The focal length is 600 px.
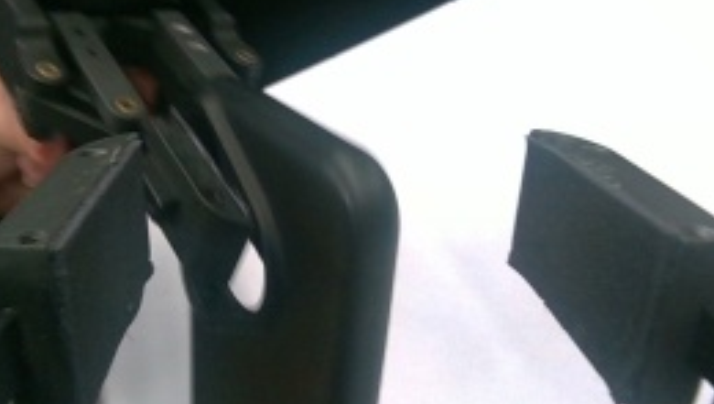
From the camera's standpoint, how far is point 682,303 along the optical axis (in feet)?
0.265

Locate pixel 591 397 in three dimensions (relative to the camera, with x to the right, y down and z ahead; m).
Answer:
(0.098, 0.082, 0.265)

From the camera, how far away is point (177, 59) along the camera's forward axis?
18.2 cm

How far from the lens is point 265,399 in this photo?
0.140 meters

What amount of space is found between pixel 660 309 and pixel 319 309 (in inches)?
2.26

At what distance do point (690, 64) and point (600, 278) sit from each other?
1.250ft

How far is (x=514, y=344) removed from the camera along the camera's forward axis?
0.958 feet

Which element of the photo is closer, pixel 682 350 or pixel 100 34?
pixel 682 350

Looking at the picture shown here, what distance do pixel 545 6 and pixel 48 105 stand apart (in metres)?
0.467

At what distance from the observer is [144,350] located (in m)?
0.351

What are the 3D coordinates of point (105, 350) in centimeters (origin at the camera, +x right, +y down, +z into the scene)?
(-3.6, 2.1, 8.1)

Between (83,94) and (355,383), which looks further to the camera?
(83,94)

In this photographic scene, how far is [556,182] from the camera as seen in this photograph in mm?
99

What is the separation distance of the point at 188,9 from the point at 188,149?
0.265 feet

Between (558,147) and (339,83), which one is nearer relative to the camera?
(558,147)

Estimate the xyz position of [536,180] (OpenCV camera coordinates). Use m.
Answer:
(0.030, -0.004, 0.104)

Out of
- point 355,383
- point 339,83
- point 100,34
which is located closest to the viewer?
point 355,383

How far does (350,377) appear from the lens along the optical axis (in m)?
0.115

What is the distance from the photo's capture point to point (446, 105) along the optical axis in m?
0.453

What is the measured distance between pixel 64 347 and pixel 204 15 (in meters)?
0.153

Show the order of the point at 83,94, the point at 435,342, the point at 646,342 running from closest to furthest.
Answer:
the point at 646,342
the point at 83,94
the point at 435,342

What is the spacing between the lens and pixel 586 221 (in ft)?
0.304

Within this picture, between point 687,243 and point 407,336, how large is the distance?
243mm
